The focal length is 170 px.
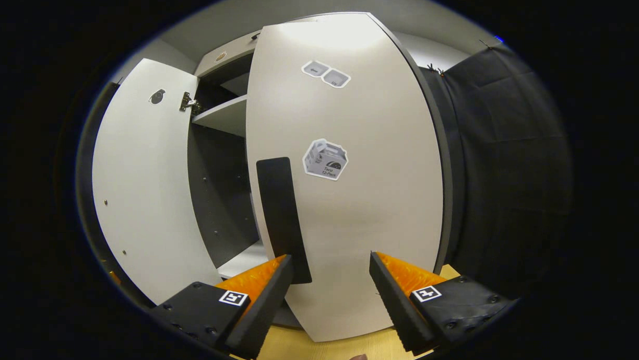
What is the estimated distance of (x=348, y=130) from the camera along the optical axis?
18.3 cm

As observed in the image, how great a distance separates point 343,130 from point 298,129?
0.05 meters

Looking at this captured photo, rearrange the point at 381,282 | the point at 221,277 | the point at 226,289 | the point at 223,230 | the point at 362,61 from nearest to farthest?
the point at 226,289
the point at 381,282
the point at 362,61
the point at 221,277
the point at 223,230

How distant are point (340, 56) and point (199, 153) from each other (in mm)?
398

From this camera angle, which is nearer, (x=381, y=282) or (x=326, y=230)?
(x=381, y=282)

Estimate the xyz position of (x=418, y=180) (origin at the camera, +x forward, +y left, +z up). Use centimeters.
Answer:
(18.3, -12.4, 0.0)

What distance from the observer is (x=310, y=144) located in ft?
0.61

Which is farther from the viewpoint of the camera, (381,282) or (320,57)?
(320,57)

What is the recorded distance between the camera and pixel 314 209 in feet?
0.62

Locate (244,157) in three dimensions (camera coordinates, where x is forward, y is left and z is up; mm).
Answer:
(587, 284, 97)

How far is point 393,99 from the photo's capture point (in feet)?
0.59

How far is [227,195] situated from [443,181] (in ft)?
1.75

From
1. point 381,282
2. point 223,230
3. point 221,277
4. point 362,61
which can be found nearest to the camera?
point 381,282

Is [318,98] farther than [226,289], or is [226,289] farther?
[318,98]

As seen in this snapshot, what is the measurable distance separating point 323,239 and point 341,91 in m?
0.21

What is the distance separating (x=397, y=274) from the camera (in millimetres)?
91

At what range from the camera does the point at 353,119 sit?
182 mm

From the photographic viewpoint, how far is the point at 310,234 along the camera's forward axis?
0.626 feet

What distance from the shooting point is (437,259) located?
185 millimetres

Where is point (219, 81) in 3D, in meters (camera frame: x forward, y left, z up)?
(0.359, 0.308, 0.339)

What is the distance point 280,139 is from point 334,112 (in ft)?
0.24

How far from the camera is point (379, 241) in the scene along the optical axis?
0.19 metres

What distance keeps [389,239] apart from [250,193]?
0.55 meters
